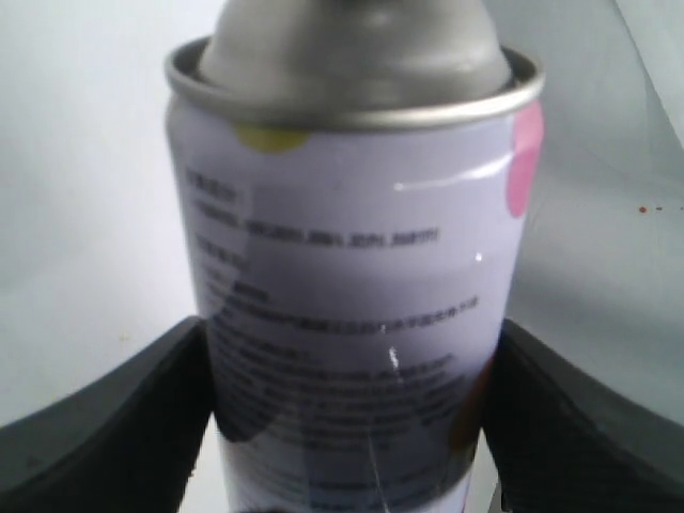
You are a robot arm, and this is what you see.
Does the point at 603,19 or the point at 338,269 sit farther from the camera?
The point at 603,19

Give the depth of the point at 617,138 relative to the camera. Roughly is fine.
Approximately 738 mm

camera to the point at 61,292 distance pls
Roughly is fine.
Approximately 157 mm

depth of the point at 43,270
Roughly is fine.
Approximately 152 mm

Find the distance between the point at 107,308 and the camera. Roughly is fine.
Approximately 170 mm

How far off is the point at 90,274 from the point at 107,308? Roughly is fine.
Approximately 13 mm

